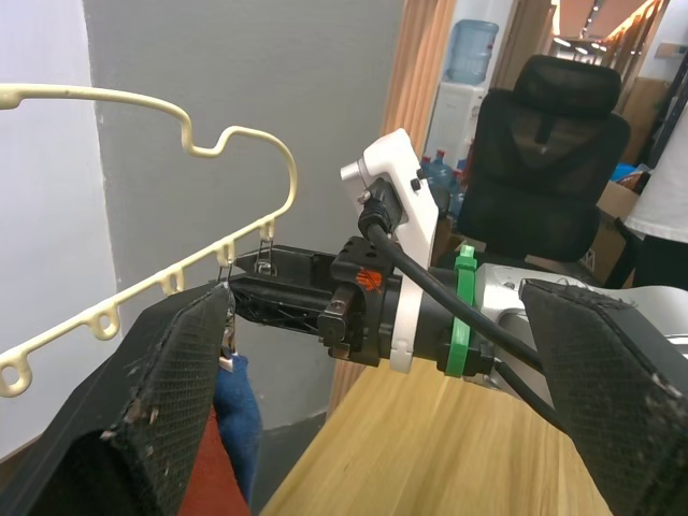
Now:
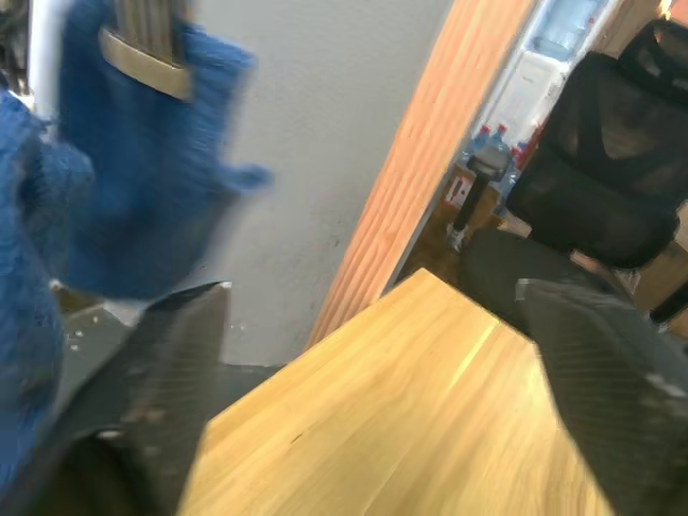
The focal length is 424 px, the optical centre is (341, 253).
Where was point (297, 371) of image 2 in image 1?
[333, 426]
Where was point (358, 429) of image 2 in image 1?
[382, 452]
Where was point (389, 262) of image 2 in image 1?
hidden
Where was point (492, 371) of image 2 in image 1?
[463, 388]
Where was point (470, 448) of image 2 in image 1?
[456, 446]
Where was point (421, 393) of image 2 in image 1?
[417, 418]
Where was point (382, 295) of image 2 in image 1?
hidden
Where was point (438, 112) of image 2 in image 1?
hidden
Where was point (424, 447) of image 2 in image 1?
[426, 453]
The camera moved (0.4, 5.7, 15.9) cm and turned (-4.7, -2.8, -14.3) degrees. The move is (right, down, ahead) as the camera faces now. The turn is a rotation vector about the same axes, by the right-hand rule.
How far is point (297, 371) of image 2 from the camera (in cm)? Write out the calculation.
Same point in image 1: (333, 426)
Lens distortion: small
Without the rotation = (333, 426) rotated by (4.7, 2.8, 14.3) degrees = (317, 382)
Parallax in x = 317 - 297 = 20 px
Pixels from centre = 317 - 341 = -24 px
Depth = (focal length × move right - pixels from centre × move ahead) / parallax = (424 × 0.4 - (-24) × 15.9) / 20 = (169.6 - (-381.6)) / 20 = 551.2 / 20 = 27.6 cm
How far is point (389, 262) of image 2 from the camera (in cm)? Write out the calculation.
Same point in image 1: hidden, so can't triangulate
Estimated depth ≈ 37.1 cm
